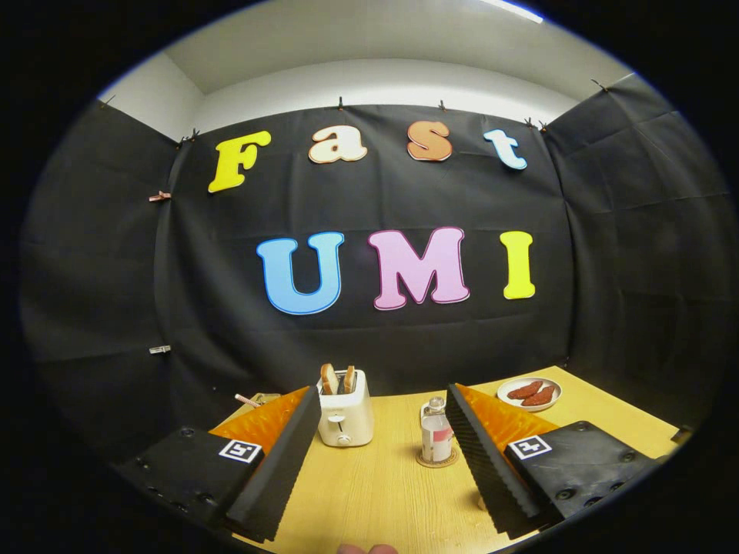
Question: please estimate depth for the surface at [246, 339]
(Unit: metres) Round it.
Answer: 0.80

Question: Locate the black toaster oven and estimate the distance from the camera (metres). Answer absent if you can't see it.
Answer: absent

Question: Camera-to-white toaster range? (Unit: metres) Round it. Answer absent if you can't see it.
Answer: 0.46

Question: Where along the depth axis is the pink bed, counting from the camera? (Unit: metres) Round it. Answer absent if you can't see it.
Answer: absent

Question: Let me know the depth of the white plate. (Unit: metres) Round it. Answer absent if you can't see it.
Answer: 0.55

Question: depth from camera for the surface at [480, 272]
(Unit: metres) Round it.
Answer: 0.87

